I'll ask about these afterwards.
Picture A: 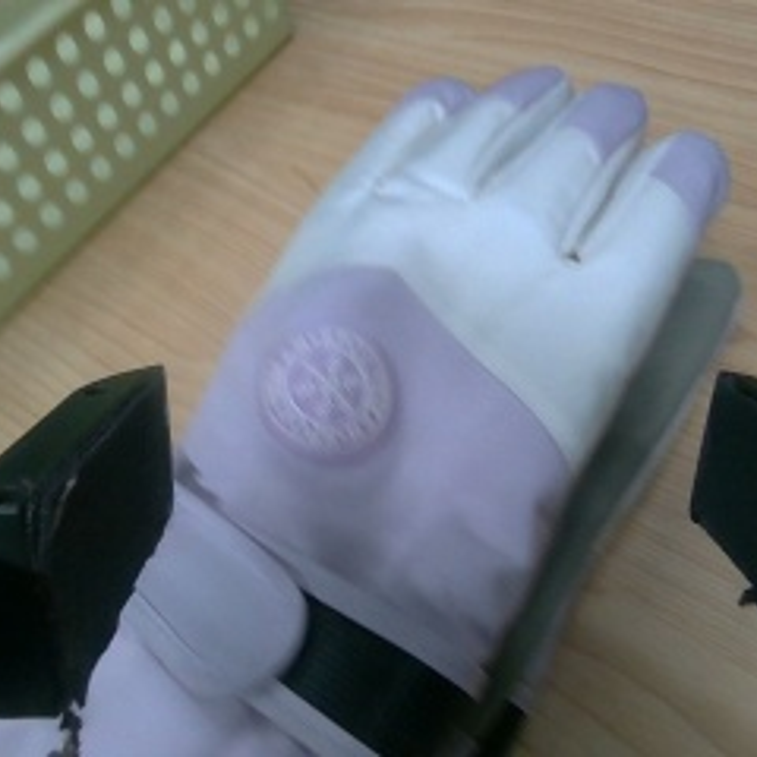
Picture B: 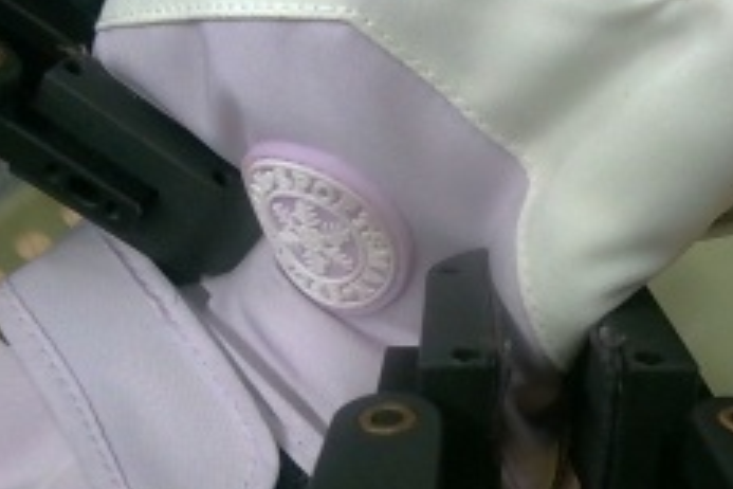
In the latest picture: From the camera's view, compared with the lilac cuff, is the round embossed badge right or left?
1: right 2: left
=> 1
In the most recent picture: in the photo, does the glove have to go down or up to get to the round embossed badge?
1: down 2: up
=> 1
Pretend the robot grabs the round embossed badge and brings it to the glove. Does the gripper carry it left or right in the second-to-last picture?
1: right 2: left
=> 1
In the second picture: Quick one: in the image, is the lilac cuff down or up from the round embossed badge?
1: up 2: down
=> 2
